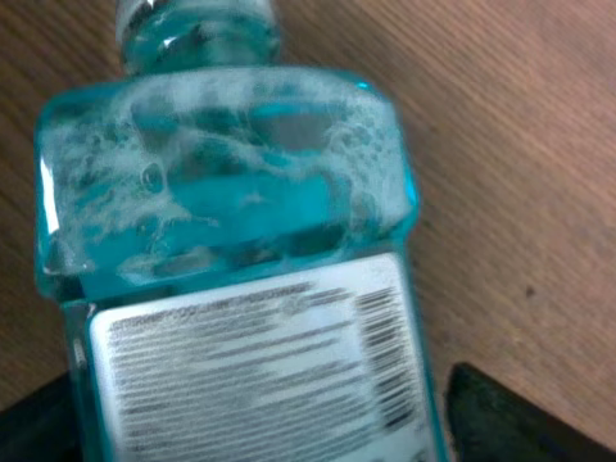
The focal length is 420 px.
Operator: Estimate the distance from the camera to the surface at 62,284.
Robot: About 61 millimetres from the camera.
Operator: In this photo, does the surface at 406,399 lie less than 50 millimetres from the point the shot was taken from? (yes/no)
Robot: No.
Operator: Who's farther from the camera here, the surface at 433,194 or the surface at 82,333?
Robot: The surface at 433,194 sits farther back.
Operator: What is the depth value of the surface at 223,35?
Robot: Around 77 millimetres.
Operator: Find the depth of the surface at 168,395.
Robot: It's 64 millimetres away.
Operator: What depth would a depth sensor at the camera report for the surface at 528,256?
Robot: Roughly 124 millimetres.
Operator: distance between the surface at 433,194 and the surface at 62,284?
Robot: Just about 95 millimetres.
Operator: How far would I have to move to get from the surface at 82,333 to the surface at 223,35 in a straight line?
Robot: Roughly 58 millimetres in a straight line.
